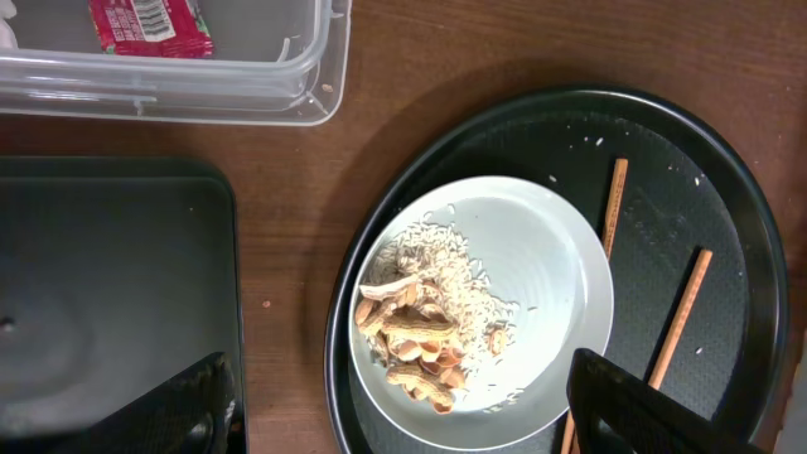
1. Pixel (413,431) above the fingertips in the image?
No.
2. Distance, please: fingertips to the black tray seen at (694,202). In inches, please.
The black tray seen at (694,202) is located 12.8 inches from the end effector's fingertips.
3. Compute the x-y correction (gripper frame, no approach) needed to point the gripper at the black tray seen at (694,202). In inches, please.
The alignment correction needed for the black tray seen at (694,202) in the gripper frame is 9.0 inches right and 2.0 inches down.
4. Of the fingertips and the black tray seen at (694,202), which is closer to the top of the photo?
The black tray seen at (694,202) is nearer the top of the photo than the fingertips.
